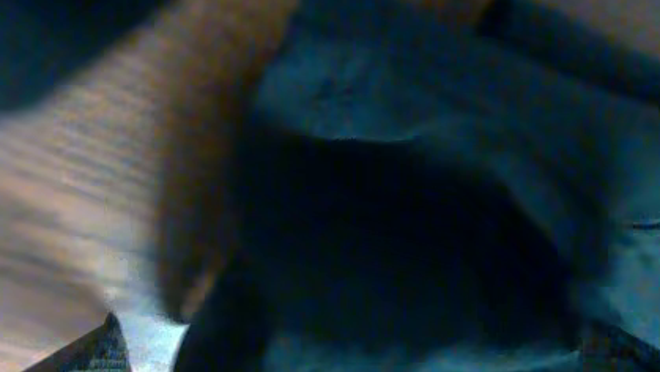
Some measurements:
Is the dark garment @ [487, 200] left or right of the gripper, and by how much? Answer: right by 2.5 centimetres
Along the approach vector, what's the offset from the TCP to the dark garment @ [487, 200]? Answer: 1.1 centimetres
